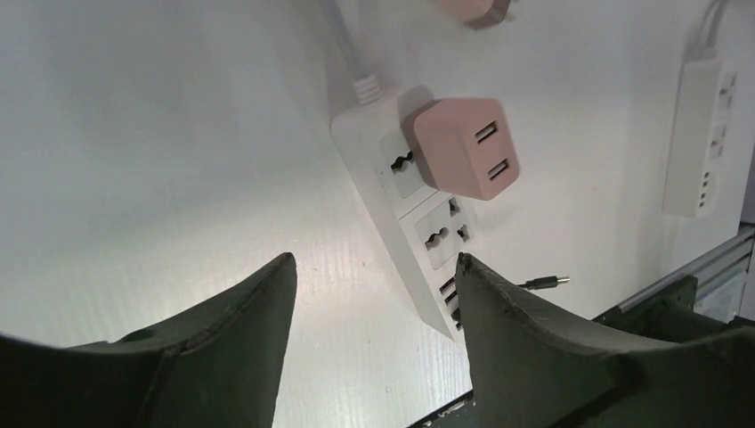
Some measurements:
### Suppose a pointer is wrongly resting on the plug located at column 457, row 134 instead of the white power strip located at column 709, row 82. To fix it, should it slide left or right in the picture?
Right.

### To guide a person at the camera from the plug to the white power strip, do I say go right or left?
Right.

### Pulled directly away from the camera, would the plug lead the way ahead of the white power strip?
No.

